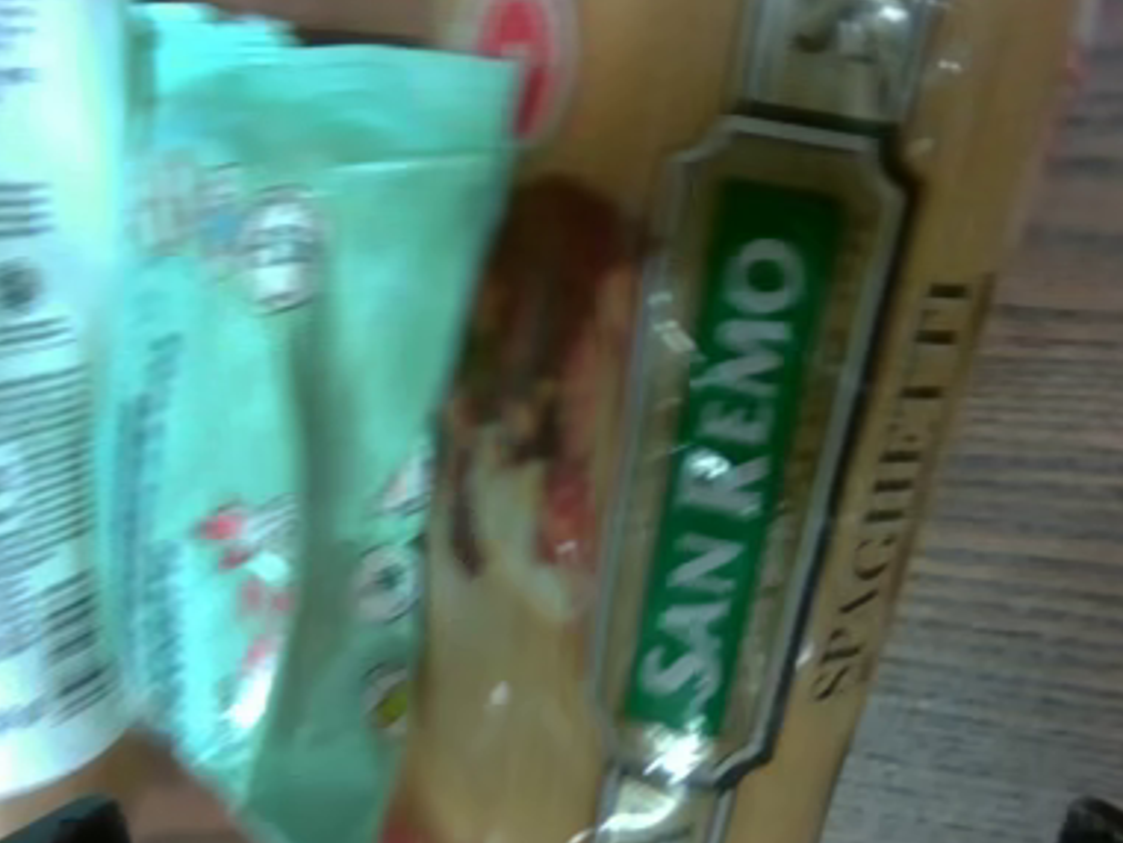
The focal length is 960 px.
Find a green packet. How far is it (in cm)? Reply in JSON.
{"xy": [322, 151], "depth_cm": 11.1}
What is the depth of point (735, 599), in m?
0.114
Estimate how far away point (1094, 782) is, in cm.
15.6
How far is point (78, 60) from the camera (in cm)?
13.1
